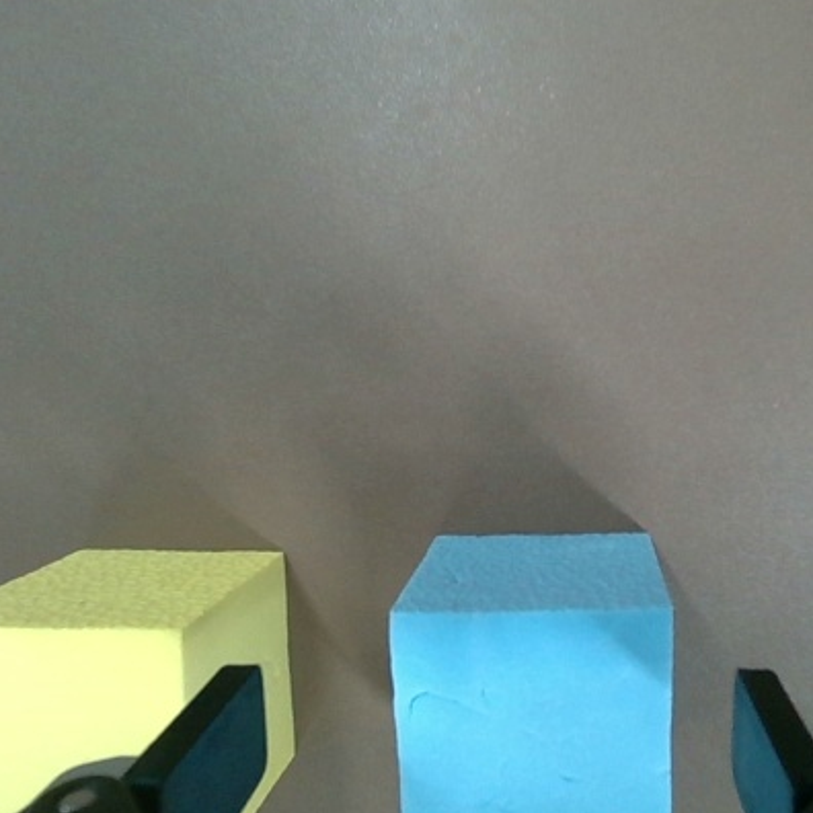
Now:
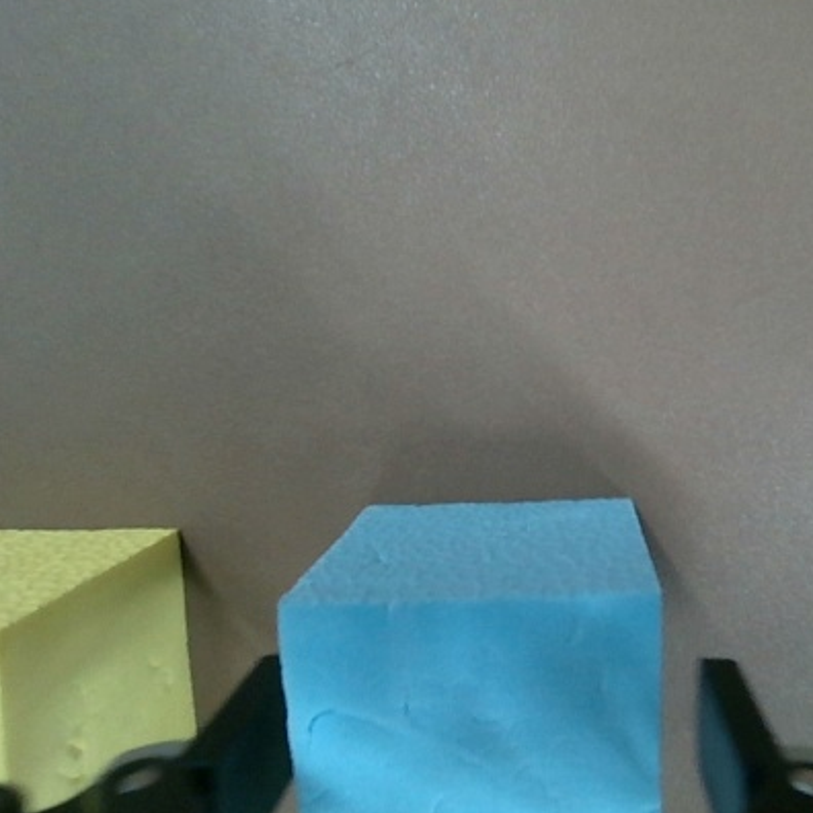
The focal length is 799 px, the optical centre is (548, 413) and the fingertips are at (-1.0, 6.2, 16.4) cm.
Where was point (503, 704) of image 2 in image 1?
[554, 690]
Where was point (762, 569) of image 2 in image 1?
[754, 591]
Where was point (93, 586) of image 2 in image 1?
[233, 596]
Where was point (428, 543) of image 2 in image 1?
[491, 567]
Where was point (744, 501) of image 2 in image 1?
[739, 537]
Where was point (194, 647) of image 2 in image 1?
[292, 648]
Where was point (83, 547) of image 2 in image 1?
[214, 565]
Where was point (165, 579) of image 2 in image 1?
[274, 593]
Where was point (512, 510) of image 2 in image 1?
[554, 541]
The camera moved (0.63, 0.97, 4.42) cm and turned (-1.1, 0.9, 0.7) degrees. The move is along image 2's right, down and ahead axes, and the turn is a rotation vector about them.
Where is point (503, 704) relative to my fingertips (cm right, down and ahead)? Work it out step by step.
Same point in image 1: (554, 690)
Lens distortion: small
Without the rotation = (554, 690) rotated by (1.1, -0.9, -0.7) degrees = (545, 673)
Parallax in x = 545 - 503 = 42 px
Pixels from centre = 545 - 548 = -3 px
Depth = (focal length * move right - pixels from centre * move ahead) / parallax = (799 * 0.63 - (-3) * 4.42) / 42 = (503.37 - (-13.26)) / 42 = 516.63 / 42 = 12.3 cm
Right of the camera = (x - centre x) * depth / focal length = (503 - 548) * 12.3 / 799 = -0.7 cm
Down from the camera = (y - centre y) * depth / focal length = (704 - 413) * 12.3 / 799 = 4.5 cm
From the fingertips = (right, down, depth) - fingertips = (-0.7, 4.5, 12.3) - (-1.0, 6.2, 16.4) = (0.3, -1.7, -4.1) cm
Between the fingers? no
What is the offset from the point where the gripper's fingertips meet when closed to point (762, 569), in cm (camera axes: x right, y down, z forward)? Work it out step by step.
Same point in image 1: (754, 591)
Lens distortion: small
Without the rotation = (754, 591) rotated by (1.1, -0.9, -0.7) degrees = (742, 572)
Parallax in x = 742 - 762 = -20 px
Pixels from centre = 742 - 548 = 194 px
Depth = (focal length * move right - pixels from centre * move ahead) / parallax = (799 * 0.63 - 194 * 4.42) / (-20) = (503.37 - 857.48) / (-20) = -354.11 / (-20) = 17.7 cm
Right of the camera = (x - centre x) * depth / focal length = (762 - 548) * 17.7 / 799 = 4.7 cm
Down from the camera = (y - centre y) * depth / focal length = (569 - 413) * 17.7 / 799 = 3.5 cm
From the fingertips = (right, down, depth) - fingertips = (4.7, 3.5, 17.7) - (-1.0, 6.2, 16.4) = (5.7, -2.7, 1.3) cm
Between the fingers? no
